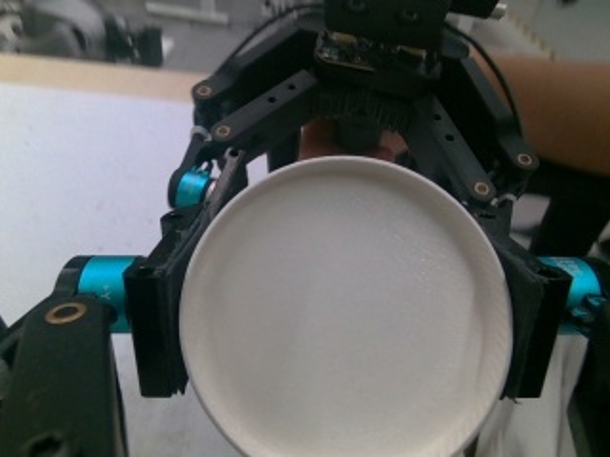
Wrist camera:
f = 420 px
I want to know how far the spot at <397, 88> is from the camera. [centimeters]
16.1 centimeters.
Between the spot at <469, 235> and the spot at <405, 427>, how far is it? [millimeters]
38 millimeters.
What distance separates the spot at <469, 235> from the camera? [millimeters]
81 millimeters.
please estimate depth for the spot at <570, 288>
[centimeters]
7.9 centimeters.
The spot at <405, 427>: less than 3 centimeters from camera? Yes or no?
No.
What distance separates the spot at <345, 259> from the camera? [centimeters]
7.9 centimeters.
